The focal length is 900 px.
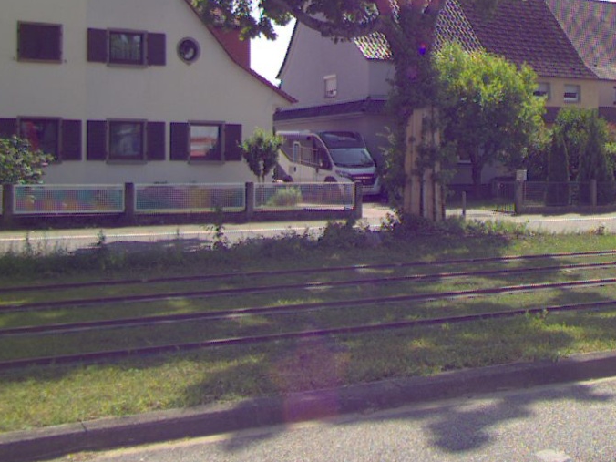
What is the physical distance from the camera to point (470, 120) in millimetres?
33772

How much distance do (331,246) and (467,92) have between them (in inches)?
797

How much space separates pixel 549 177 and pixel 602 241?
13.7m

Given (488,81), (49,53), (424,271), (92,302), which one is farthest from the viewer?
(488,81)

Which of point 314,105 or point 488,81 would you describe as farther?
point 314,105

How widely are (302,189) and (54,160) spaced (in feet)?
26.6

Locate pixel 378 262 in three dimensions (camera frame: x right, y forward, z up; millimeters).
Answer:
(1067, 13342, -447)

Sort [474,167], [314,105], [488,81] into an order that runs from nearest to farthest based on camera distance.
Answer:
1. [488,81]
2. [474,167]
3. [314,105]

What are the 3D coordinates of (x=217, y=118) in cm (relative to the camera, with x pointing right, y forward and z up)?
(-299, 3029, 363)

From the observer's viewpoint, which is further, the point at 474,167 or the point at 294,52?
the point at 294,52

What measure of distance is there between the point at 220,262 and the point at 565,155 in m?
23.0

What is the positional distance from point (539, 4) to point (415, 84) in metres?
30.5

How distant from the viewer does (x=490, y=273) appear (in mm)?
11973

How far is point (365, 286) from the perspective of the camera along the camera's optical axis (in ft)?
35.7

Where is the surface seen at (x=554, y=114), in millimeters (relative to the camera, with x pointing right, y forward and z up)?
(9510, 33529, 4268)

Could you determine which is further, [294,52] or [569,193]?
[294,52]

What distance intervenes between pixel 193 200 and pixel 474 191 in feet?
46.1

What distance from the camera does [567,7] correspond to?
45.9 metres

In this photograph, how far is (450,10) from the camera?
1629 inches

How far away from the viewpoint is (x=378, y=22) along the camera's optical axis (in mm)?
16922

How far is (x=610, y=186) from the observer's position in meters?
32.8

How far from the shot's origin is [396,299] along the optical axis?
9.86 metres

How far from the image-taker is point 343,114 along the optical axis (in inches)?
1512
